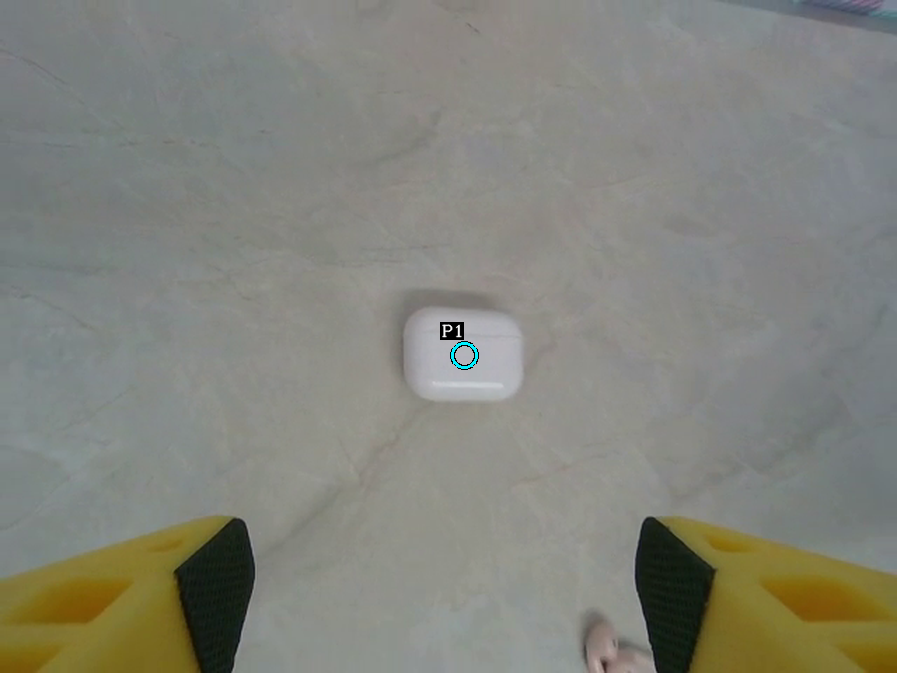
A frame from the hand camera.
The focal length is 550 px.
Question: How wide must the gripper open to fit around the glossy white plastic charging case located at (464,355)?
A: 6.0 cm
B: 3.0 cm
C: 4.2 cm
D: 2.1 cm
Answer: A: 6.0 cm

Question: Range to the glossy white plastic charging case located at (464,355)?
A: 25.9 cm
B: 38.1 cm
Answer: A: 25.9 cm

